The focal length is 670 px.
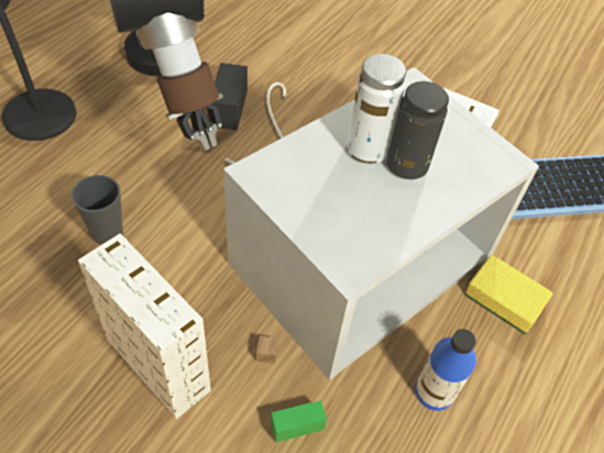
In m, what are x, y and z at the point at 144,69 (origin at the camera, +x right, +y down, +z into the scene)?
(-0.314, -0.313, 1.347)

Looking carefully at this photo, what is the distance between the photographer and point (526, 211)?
119.6cm

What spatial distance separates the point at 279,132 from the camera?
1283 mm

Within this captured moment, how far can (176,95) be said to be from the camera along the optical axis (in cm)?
90.7

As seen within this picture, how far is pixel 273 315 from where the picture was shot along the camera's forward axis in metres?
1.05

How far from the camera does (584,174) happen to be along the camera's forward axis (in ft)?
4.12

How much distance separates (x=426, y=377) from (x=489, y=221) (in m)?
0.29

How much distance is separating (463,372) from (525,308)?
0.742 feet

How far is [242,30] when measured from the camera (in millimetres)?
1466

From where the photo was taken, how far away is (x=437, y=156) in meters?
0.96

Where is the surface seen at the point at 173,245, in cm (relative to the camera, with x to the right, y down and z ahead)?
(-21.4, 3.2, 112.2)

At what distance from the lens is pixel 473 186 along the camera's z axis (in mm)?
928

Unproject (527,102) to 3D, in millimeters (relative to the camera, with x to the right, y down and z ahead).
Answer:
(471, -259, 1389)

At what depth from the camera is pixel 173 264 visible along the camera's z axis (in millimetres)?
1100
